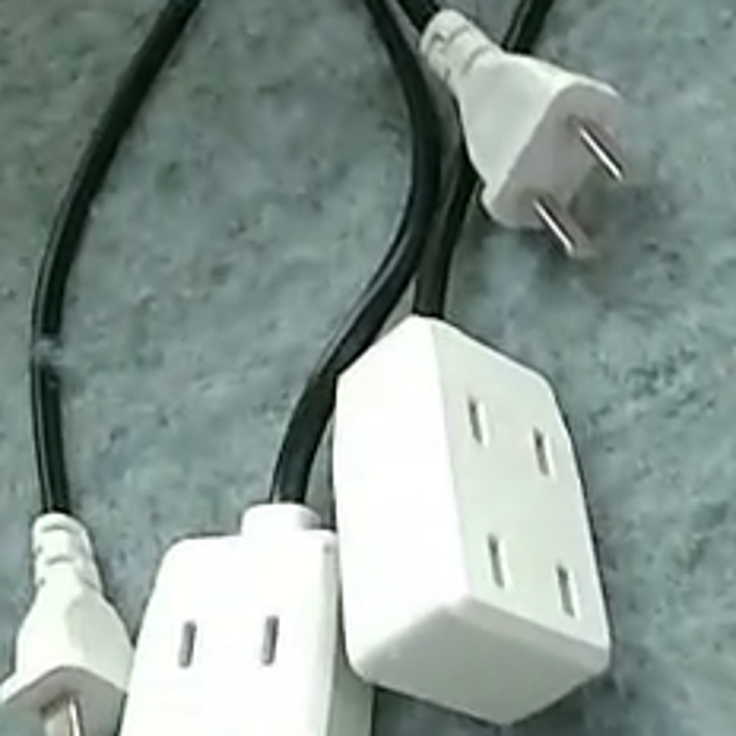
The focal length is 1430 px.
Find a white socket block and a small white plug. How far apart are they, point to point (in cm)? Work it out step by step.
White socket block: at (242, 677), depth ≈ 18.6 cm
Small white plug: at (540, 122), depth ≈ 20.5 cm
Offset in the image plane ≈ 8.9 cm
Depth offset = 20.5 - 18.6 = 1.9 cm
Total distance = √(offset in the image plane² + depth offset²) = √(8.9² + 1.9²) = 9.1 cm
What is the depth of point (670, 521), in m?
0.192
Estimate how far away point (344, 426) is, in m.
0.190
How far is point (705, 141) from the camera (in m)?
0.217
